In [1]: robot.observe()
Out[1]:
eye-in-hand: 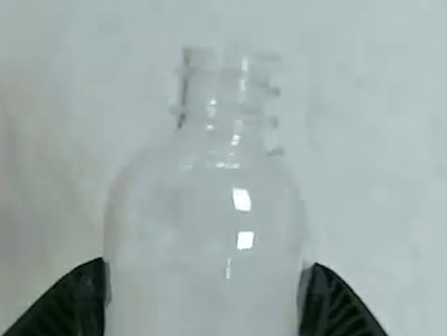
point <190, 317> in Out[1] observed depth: 13.7 cm
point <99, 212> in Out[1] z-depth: 23.2 cm
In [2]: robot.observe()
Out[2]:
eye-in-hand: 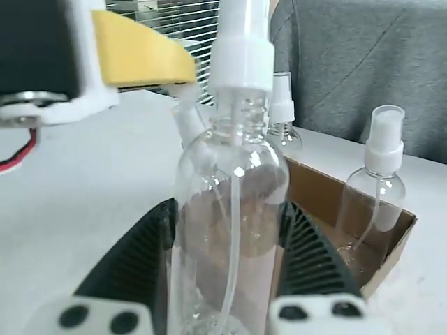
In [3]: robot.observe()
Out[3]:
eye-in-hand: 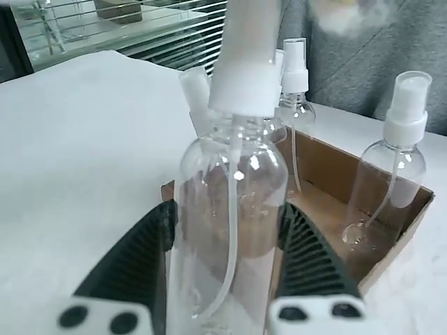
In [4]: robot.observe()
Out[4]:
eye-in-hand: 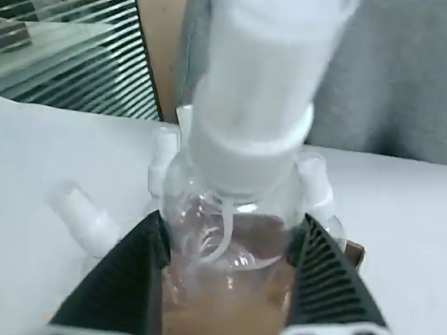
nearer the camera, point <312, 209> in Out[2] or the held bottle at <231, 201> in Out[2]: The held bottle at <231, 201> in Out[2]
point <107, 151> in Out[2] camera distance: 46.7 cm
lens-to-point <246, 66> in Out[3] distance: 10.8 cm
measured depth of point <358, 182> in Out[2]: 22.9 cm
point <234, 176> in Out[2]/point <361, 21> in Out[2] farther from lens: Point <361, 21> in Out[2]
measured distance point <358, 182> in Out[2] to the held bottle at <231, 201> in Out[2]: 14.7 cm
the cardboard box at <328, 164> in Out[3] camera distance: 30.8 cm
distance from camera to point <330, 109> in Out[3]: 50.5 cm
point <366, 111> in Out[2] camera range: 44.9 cm
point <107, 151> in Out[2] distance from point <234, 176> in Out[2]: 39.8 cm
